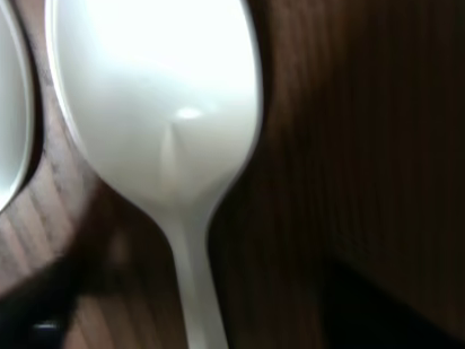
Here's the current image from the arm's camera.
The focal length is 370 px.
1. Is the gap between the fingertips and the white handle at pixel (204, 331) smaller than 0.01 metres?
no
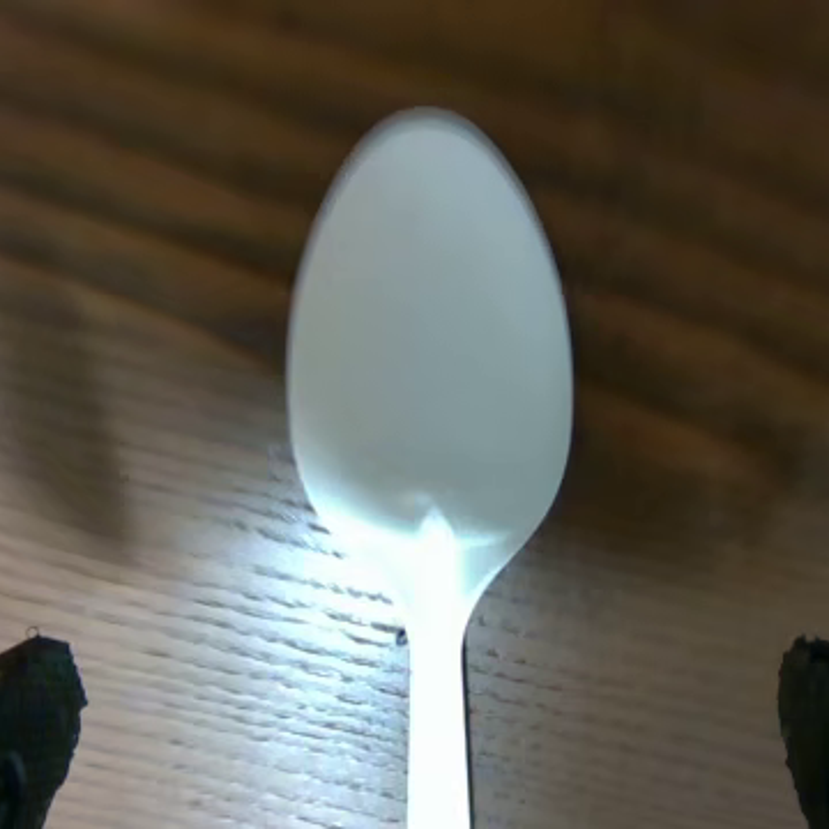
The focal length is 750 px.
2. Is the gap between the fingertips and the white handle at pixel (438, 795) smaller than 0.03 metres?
no
